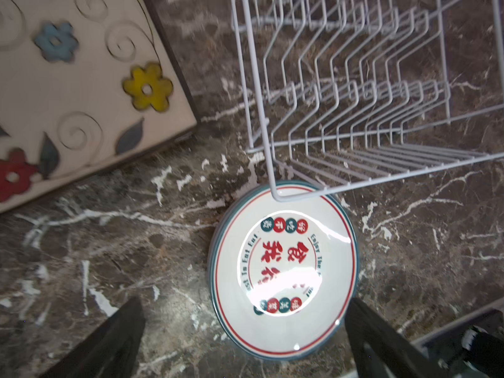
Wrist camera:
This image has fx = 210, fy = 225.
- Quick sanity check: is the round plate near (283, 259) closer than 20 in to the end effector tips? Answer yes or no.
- yes
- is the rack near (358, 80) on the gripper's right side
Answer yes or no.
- yes
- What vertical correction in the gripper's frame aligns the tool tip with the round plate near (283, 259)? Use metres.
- Down 0.112 m.
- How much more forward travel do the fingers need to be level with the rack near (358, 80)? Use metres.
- About 0.315 m.
